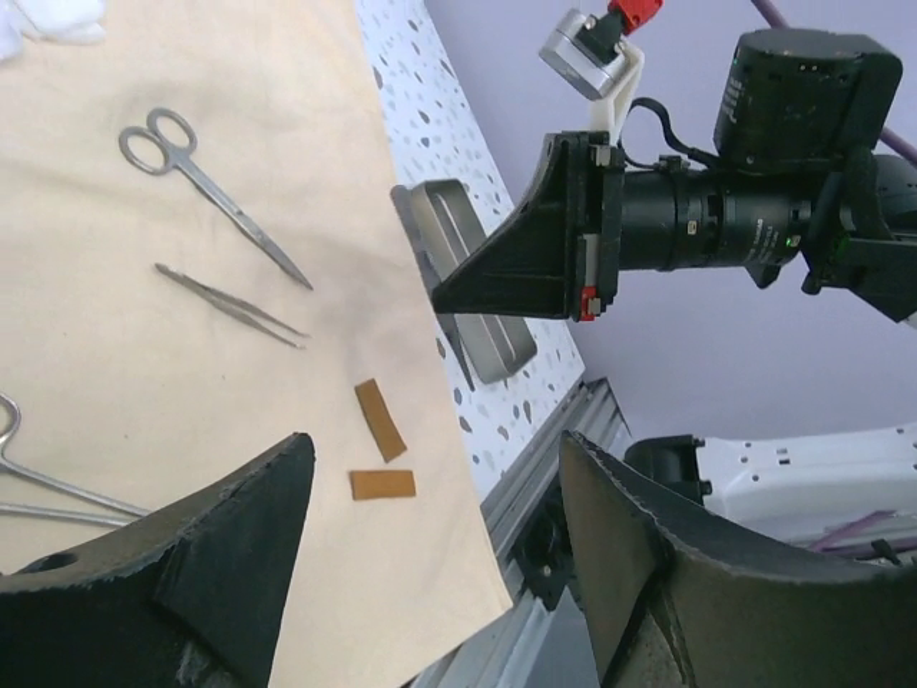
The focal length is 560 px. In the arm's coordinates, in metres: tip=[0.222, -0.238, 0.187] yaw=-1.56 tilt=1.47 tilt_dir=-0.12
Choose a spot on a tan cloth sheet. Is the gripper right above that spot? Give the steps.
Tan cloth sheet: at (145, 393)
Going straight down, the gripper lands at: (129, 541)
Offset right in the image ≈ -0.013 m (as if seen from straight overhead; perspective puts the point's pixel right of the landing spot)
Offset up in the image ≈ 0.067 m
Image right, in the arm's axes = (cos(yaw), sin(yaw)) = (cos(-1.56), sin(-1.56)) = (0.011, -1.000)
Image up, in the arm's axes = (-sin(yaw), cos(yaw)) = (1.000, 0.011)
Move = offset right * image right + offset up * image up = -0.013 * (0.011, -1.000) + 0.067 * (1.000, 0.011) = (0.067, 0.014) m
Target = tip + move = (0.222, -0.238) + (0.067, 0.014) = (0.289, -0.224) m
Length of the move = sqrt(0.067^2 + 0.014^2) = 0.068 m
Lined up (within 0.02 m)? 0.068 >= 0.02, so no
